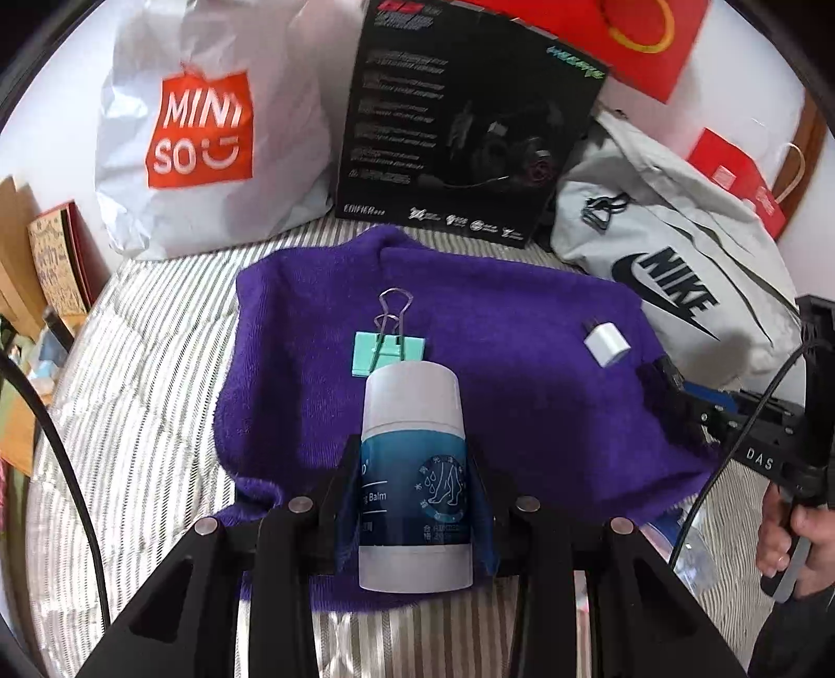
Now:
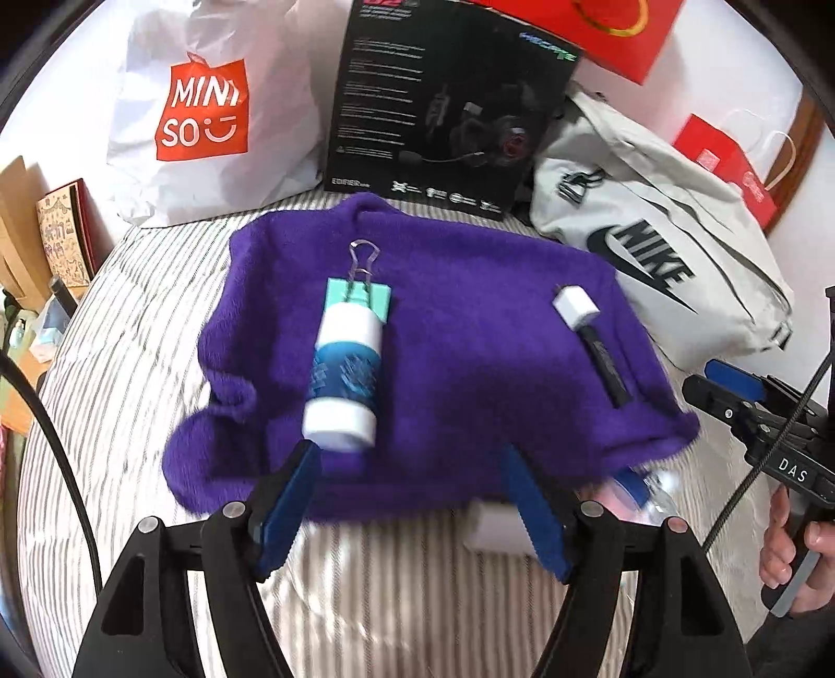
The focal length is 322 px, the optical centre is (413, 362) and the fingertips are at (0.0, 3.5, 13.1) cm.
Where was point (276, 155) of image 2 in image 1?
[284, 181]
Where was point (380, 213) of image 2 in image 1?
[403, 248]
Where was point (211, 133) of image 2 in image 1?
[209, 157]
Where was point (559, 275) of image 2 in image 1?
[588, 310]
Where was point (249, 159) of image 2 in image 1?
[254, 187]
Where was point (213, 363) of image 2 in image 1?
[233, 446]
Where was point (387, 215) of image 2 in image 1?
[411, 250]
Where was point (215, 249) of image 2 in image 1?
[219, 288]
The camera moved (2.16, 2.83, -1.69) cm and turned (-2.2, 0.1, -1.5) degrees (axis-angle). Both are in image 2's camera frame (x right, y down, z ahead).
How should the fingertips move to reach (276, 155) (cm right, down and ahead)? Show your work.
Match in image 1: (284, 181)
Lens distortion: too large to triangulate
Depth by eye ~ 21.9 cm
Right of the camera ~ -11.9 cm
Down from the camera ~ -18.1 cm
Offset = (right, down, depth) - fingertips = (-11.9, -18.1, 21.9) - (0.0, 3.5, 13.1) = (-11.9, -21.6, 8.8) cm
Between the fingers? no
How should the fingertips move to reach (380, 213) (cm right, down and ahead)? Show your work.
Match in image 1: (403, 248)
Lens distortion: too large to triangulate
Depth by eye ~ 23.4 cm
Right of the camera ~ -2.6 cm
Down from the camera ~ -11.8 cm
Offset = (right, down, depth) - fingertips = (-2.6, -11.8, 23.4) - (0.0, 3.5, 13.1) = (-2.6, -15.3, 10.3) cm
Between the fingers? no
